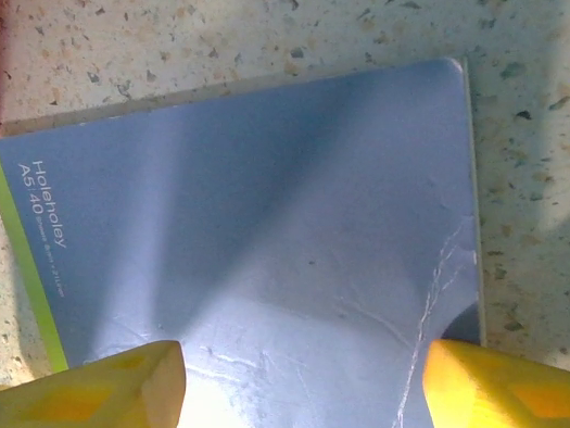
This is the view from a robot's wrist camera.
The camera is separated from the spot at pixel (x=336, y=82) by 87 millimeters.
Looking through the camera, the spot at pixel (x=334, y=223) is about 94 millimeters away.
The Euclidean distance from the spot at pixel (x=64, y=231) to the spot at pixel (x=334, y=223) measures 92 millimeters.
In this image, the spot at pixel (x=64, y=231) is behind the spot at pixel (x=364, y=236) by roughly 45 millimeters.
The direct distance between the spot at pixel (x=501, y=214) and the spot at pixel (x=429, y=389) works out to 42 millimeters.
The distance between the lens and the spot at pixel (x=74, y=294) is 144 millimeters.
